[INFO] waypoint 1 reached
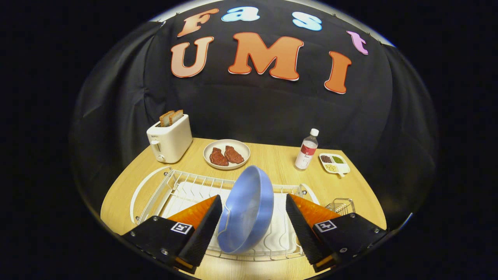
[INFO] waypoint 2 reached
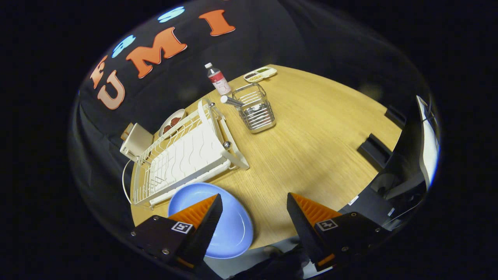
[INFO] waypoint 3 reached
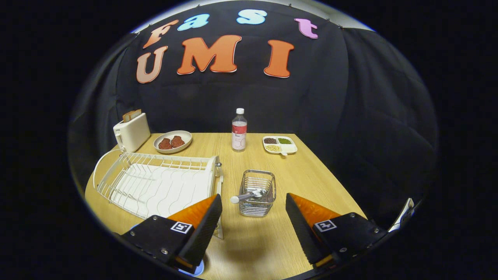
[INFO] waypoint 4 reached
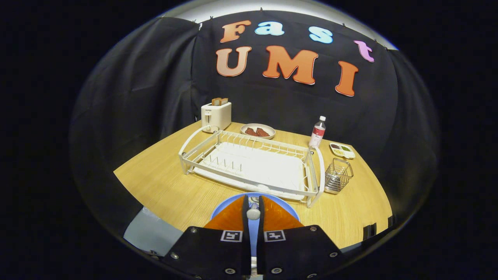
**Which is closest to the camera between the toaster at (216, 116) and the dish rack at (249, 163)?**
The closer one is the dish rack.

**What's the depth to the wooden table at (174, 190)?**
The depth is 29.1 centimetres.

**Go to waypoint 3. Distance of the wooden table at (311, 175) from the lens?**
Close to 41.0 centimetres.

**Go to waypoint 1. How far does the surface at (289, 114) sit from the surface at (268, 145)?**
roughly 22.2 centimetres

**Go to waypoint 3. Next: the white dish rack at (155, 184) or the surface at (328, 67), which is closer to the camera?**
The white dish rack at (155, 184) sits closer.

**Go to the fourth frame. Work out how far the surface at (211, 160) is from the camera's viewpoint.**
41.1 centimetres, roughly.

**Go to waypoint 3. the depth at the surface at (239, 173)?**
Approximately 39.8 centimetres.

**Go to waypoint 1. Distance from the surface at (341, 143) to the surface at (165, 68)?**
125.1 centimetres or so.

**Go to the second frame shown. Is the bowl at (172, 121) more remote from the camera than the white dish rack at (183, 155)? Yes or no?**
yes

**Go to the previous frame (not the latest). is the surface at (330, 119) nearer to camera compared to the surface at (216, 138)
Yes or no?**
no

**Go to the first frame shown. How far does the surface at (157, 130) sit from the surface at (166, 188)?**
I'd say 22.1 centimetres.

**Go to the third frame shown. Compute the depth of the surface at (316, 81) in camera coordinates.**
I'd estimate 62.6 centimetres.

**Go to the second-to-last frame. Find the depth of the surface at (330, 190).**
Its depth is about 33.7 centimetres.

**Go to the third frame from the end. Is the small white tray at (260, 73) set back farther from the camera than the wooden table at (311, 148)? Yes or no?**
yes

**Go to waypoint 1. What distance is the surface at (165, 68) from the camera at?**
That's 49.7 centimetres.

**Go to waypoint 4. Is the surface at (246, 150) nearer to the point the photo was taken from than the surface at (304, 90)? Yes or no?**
yes

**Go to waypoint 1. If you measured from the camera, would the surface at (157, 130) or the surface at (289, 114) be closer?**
The surface at (157, 130) sits closer.

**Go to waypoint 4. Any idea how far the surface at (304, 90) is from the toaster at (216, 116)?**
approx 58.2 centimetres

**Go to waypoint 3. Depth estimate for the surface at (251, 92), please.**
It's 64.6 centimetres away.

